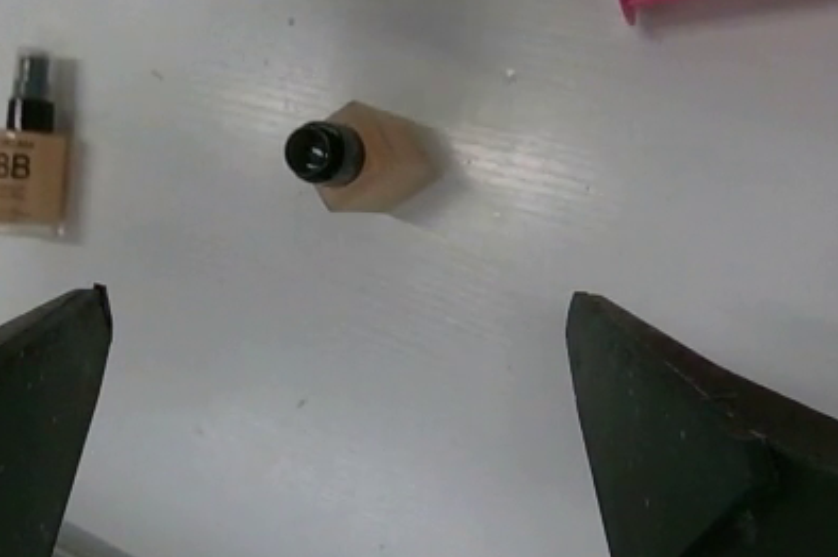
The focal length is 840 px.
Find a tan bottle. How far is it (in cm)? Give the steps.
Position in the image: (28, 169)
Edges: (24, 235), (39, 51)
Apparent size = √((39 − 24)² + (235 − 51)²) = 185 px
True size ≈ 9.5 cm
Depth = focal length × true size ÷ apparent size = 840 × 9.5 ÷ 185 = 43.1 cm
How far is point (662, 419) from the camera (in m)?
0.101
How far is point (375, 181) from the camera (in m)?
0.315
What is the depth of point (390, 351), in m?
0.374
